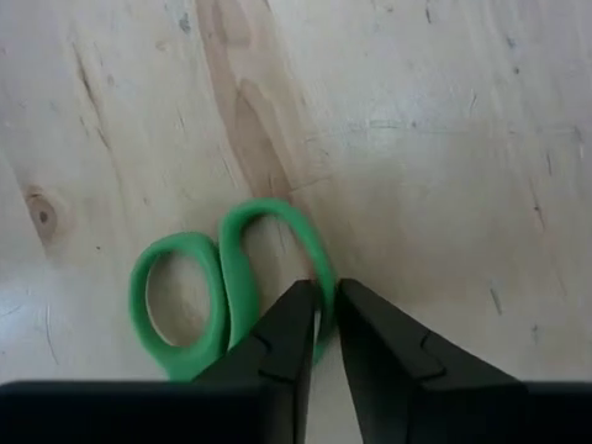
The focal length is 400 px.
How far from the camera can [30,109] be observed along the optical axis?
0.104 metres

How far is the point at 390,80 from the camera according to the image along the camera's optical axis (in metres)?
0.097

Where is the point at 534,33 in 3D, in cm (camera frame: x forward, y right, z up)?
(9.3, 5.6, 4.4)

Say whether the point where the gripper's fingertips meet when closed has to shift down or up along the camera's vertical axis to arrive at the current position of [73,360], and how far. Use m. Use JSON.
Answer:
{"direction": "down", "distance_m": 0.019}

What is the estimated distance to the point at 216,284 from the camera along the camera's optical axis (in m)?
0.097

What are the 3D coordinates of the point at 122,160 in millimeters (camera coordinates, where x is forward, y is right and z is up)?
(104, -45, 16)

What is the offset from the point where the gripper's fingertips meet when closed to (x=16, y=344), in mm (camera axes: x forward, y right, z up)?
(2, -88, -15)

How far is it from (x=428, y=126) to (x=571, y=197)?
0.038m

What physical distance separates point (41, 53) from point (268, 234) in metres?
0.076

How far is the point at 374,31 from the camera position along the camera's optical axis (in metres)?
0.096

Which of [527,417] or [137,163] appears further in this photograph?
[137,163]

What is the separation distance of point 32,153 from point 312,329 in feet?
0.286

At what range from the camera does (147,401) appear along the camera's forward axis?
3.4 cm

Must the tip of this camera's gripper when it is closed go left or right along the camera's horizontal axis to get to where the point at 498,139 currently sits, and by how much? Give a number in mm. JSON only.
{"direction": "right", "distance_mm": 40}

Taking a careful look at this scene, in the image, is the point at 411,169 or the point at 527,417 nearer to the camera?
the point at 527,417

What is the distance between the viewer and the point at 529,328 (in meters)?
0.100

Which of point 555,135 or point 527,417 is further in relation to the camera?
point 555,135

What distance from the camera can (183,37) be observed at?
10.0cm

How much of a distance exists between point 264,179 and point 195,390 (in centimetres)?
7.2

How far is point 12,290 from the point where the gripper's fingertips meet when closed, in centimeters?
8.8

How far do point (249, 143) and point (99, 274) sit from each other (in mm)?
54

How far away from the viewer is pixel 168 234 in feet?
0.343

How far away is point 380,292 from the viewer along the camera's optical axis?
102mm

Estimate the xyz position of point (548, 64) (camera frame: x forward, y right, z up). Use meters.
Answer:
(0.094, 0.059, 0.037)
